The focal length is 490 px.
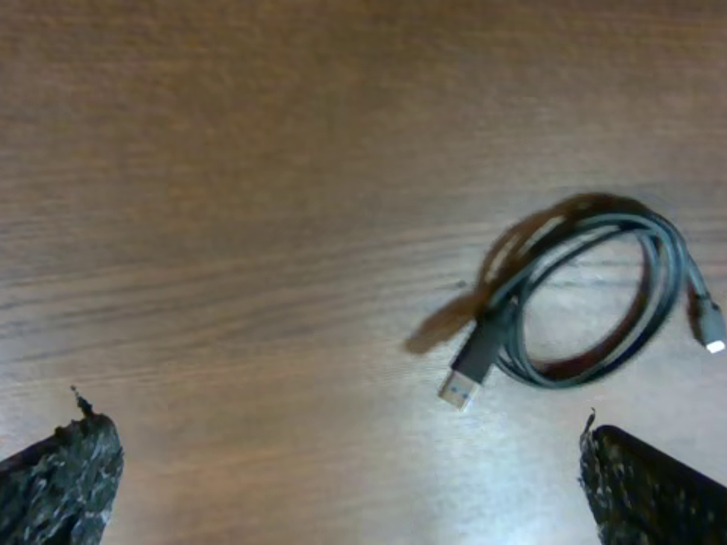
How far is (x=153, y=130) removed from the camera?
151 millimetres

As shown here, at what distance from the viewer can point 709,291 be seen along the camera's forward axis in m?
0.243

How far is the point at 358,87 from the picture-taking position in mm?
161

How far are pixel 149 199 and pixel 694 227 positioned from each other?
23.0 cm

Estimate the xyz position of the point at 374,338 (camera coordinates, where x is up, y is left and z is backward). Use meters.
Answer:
(-0.027, -0.005, -0.203)

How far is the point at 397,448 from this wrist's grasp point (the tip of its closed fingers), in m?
0.147

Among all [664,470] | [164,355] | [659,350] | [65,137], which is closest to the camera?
[664,470]

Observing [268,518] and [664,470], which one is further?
[268,518]

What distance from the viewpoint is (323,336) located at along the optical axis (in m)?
0.197

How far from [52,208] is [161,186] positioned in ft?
0.110

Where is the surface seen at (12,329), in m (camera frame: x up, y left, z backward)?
(-0.019, 0.119, -0.165)

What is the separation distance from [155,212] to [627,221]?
184 millimetres

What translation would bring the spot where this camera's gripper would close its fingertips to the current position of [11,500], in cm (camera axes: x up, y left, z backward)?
(0.3, 4.6, 3.0)

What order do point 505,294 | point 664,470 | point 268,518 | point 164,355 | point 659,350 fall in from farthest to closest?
point 659,350, point 268,518, point 505,294, point 164,355, point 664,470

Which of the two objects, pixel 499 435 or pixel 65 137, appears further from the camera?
pixel 499 435

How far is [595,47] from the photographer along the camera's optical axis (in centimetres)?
17.6

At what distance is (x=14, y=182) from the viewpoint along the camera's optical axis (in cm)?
14.7

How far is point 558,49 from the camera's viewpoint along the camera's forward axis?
173 millimetres

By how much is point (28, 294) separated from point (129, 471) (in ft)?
0.279

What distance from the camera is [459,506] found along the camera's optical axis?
262 mm

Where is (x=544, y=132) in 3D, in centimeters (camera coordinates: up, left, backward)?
(5.3, -6.8, -18.5)

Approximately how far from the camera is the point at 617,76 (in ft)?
0.600

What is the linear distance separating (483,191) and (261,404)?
0.124 m

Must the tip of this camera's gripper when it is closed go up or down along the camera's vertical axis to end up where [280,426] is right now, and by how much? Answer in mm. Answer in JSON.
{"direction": "down", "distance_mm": 32}

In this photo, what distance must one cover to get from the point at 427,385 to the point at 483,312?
0.042 m

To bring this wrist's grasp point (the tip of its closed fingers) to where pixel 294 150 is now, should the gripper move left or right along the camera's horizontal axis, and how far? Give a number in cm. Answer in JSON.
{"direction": "left", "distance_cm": 2.2}
